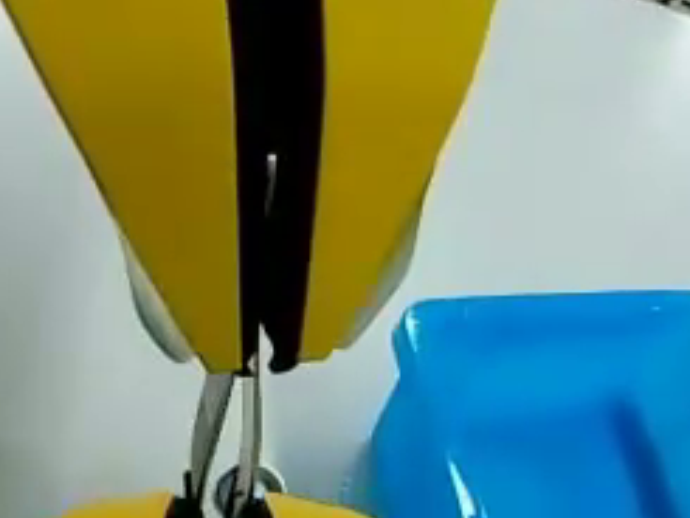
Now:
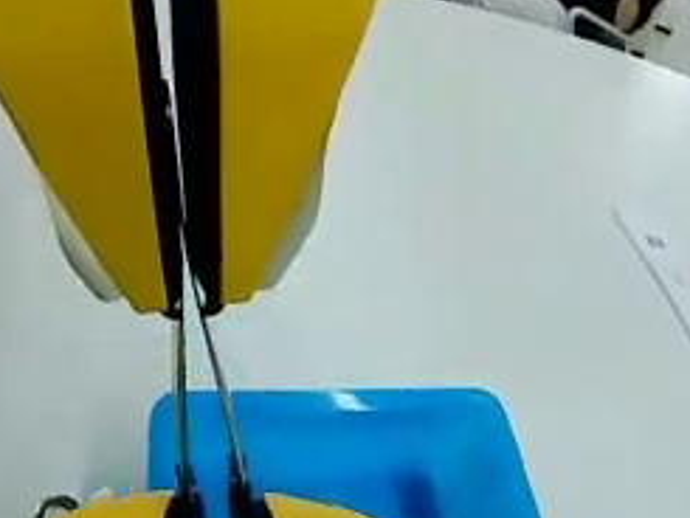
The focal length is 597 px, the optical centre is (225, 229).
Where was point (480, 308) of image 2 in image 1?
[627, 233]
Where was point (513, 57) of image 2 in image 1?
[584, 10]
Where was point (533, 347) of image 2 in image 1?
[682, 271]
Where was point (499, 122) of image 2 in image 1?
[591, 65]
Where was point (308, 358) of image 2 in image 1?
[485, 283]
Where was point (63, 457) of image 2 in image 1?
[238, 408]
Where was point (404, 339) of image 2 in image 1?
[569, 262]
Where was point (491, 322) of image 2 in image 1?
[640, 246]
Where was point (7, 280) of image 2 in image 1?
hidden
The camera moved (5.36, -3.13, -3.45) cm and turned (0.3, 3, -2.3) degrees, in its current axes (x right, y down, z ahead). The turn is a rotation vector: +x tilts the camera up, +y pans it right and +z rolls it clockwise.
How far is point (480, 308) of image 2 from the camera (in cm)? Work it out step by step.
In image 1: (627, 233)
Lens distortion: too large to triangulate
Estimated depth ≈ 30.0 cm
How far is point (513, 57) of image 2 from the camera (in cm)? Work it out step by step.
In image 1: (584, 10)
Lens distortion: too large to triangulate
Estimated depth ≈ 61.8 cm
